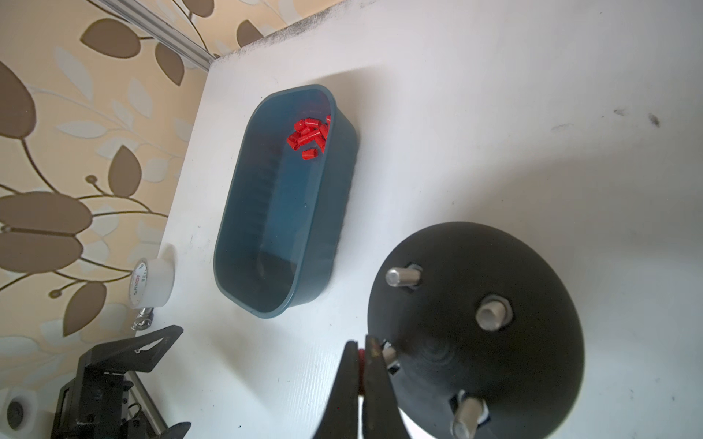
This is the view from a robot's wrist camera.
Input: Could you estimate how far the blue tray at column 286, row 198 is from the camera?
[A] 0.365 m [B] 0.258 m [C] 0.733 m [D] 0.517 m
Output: A
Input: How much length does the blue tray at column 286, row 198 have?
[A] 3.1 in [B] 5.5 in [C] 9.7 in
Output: C
